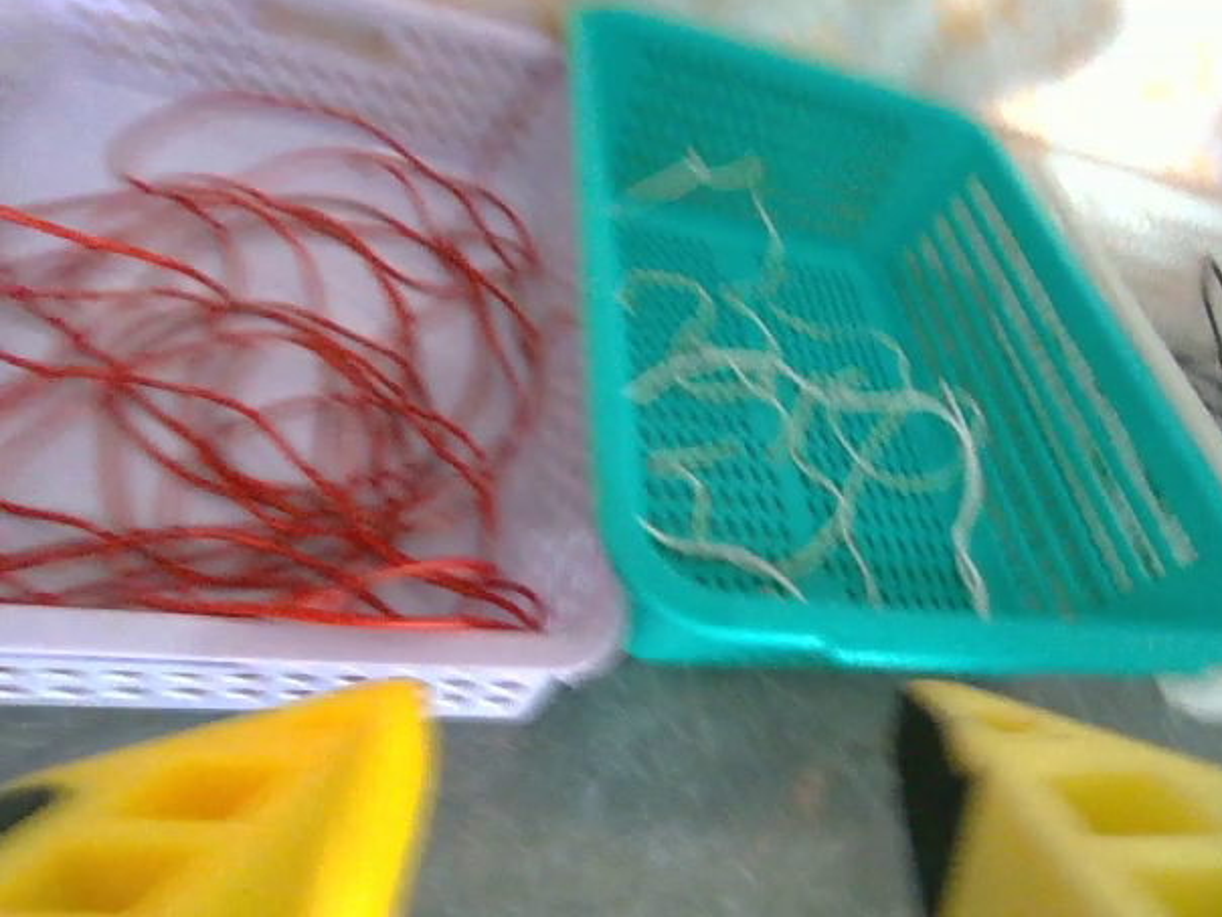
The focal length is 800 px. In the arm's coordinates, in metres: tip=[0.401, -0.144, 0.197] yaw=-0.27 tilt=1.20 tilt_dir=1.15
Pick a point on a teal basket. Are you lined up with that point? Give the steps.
Teal basket: at (911, 644)
Spot straight below the gripper: below the image
Error right in the image ≈ 0.105 m
Error up in the image ≈ 0.064 m
Image right, in the arm's axes = (cos(yaw), sin(yaw)) = (cos(-0.27), sin(-0.27)) = (0.964, -0.267)
Image up, in the arm's axes = (-sin(yaw), cos(yaw)) = (0.267, 0.964)
Move = error right · image right + error up · image up = 0.105 · (0.964, -0.267) + 0.064 · (0.267, 0.964) = (0.118, 0.034) m
Goal = tip + move = (0.401, -0.144) + (0.118, 0.034) = (0.519, -0.110) m
Length of the move = √(0.118² + 0.034²) = 0.123 m
Lined up (within 0.02 m)? 0.123 ≥ 0.02, so no
